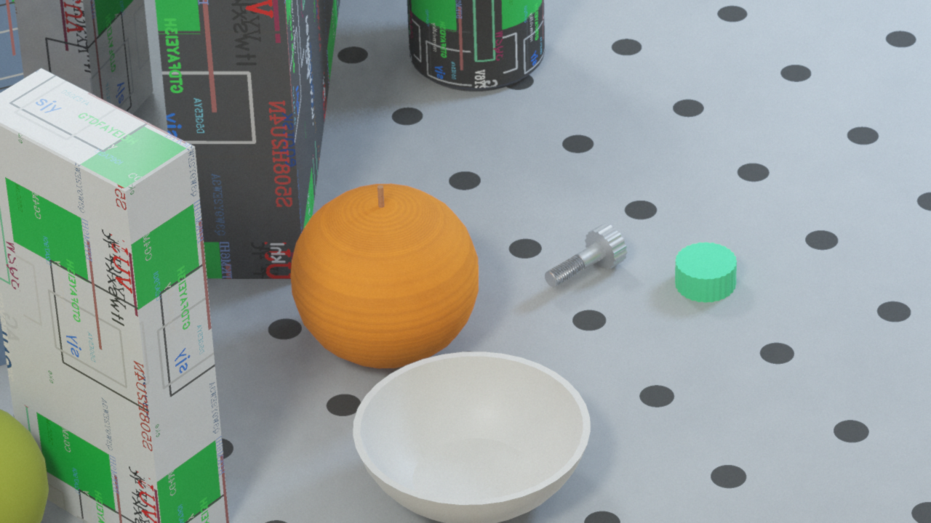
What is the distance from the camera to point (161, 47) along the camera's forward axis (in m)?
1.483

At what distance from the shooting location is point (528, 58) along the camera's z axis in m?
1.668

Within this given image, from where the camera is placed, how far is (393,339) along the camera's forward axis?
146.6 cm

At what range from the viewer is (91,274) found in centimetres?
133.3

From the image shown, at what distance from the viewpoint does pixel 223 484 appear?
4.631 ft

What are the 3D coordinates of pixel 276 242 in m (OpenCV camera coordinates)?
(-0.084, -0.008, 1.544)

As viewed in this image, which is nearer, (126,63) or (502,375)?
(502,375)

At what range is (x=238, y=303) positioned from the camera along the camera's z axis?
1544 mm

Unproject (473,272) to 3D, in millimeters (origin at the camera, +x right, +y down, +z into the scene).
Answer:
(3, 5, 1482)

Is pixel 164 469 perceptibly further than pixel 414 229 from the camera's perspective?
No

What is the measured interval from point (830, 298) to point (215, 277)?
27.4 cm

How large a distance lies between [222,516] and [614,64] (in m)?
0.375

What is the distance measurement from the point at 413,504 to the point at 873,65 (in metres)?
0.407

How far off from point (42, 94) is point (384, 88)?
0.358 metres

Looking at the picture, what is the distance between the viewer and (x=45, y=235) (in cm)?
134.1

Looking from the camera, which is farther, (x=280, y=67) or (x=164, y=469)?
(x=280, y=67)

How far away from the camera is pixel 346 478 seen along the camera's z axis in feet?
4.750

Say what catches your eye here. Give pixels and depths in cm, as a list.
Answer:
- cap (705, 272): 153.2 cm
- bowl (471, 436): 146.0 cm
